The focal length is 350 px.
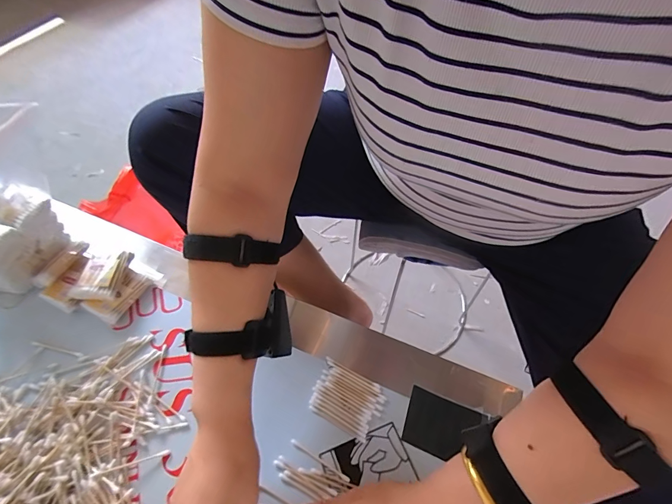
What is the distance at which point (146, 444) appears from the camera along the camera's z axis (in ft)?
1.244

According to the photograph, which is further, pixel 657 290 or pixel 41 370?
pixel 41 370

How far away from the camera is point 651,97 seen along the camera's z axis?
163 mm

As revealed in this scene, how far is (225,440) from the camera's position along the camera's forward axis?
0.297 meters

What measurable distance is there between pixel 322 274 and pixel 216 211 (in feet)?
1.006

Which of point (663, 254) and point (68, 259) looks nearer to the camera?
point (663, 254)

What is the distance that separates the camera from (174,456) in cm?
37.6

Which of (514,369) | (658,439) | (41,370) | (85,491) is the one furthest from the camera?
(514,369)

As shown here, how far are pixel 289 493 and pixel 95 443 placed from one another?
0.706 ft

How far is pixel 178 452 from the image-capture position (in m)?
0.378

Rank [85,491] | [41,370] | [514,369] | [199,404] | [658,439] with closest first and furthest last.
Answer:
[658,439], [199,404], [85,491], [41,370], [514,369]

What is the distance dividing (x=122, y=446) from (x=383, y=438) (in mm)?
281

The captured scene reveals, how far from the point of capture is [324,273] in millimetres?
583

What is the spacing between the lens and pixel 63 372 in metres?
0.422

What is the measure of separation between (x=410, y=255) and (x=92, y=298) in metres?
0.454

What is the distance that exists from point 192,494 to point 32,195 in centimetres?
41.2

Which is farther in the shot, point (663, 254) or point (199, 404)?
point (199, 404)

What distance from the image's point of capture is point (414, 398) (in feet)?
1.358

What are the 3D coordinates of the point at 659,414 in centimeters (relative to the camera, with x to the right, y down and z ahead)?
(18.6, 9.3, 20.2)

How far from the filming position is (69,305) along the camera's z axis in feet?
1.502

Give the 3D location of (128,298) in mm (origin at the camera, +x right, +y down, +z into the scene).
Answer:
(-276, 61, 467)

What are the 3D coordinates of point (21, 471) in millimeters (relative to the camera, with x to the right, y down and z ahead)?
(-311, 217, 347)

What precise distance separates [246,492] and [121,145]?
5.440ft
